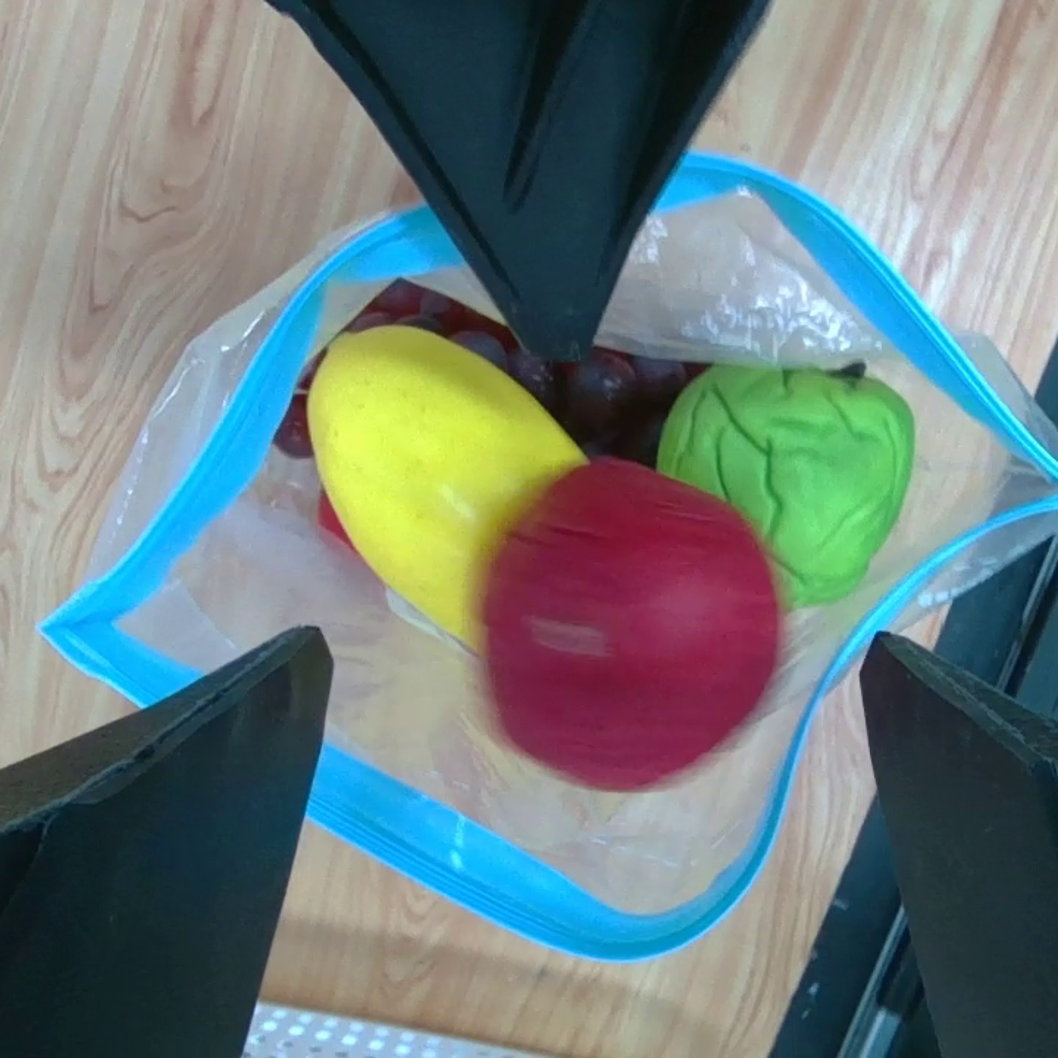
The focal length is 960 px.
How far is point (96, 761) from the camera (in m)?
0.092
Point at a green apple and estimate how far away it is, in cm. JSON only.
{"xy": [800, 454], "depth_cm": 22.8}
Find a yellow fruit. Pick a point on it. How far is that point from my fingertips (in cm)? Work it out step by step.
Where the fingertips would meet: pixel (596, 660), depth ~ 14.9 cm
Yellow fruit: pixel (419, 451), depth ~ 21.6 cm
Ahead = object depth - fingertip depth = 21.6 - 14.9 = 6.7 cm
Right of the fingertips ~ -4.0 cm
Down from the fingertips ~ -3.8 cm
Total distance = sqrt(ahead**2 + right**2 + down**2) = sqrt(6.7**2 + (-4.0)**2 + (-3.8)**2) = 8.7 cm
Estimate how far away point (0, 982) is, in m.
0.068
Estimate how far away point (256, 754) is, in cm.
11.8
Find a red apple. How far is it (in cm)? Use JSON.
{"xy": [629, 625], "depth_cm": 18.5}
